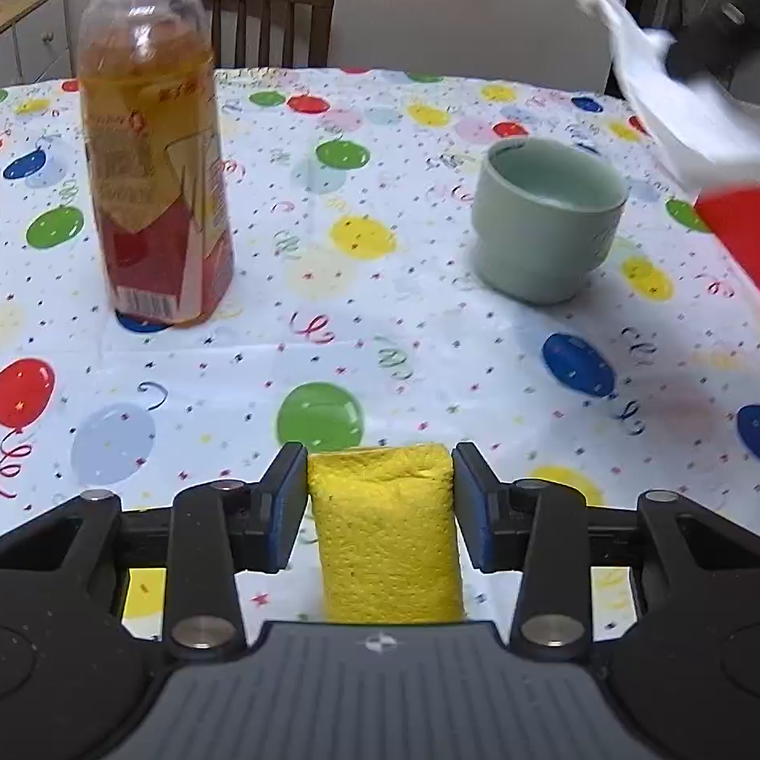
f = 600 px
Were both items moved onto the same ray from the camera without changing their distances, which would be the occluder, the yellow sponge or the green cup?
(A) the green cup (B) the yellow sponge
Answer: B
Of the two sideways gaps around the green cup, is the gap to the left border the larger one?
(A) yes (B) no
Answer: A
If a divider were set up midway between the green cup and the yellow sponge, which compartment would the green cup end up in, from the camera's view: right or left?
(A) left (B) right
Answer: B
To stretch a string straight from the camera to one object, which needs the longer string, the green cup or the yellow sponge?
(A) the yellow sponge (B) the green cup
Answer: B
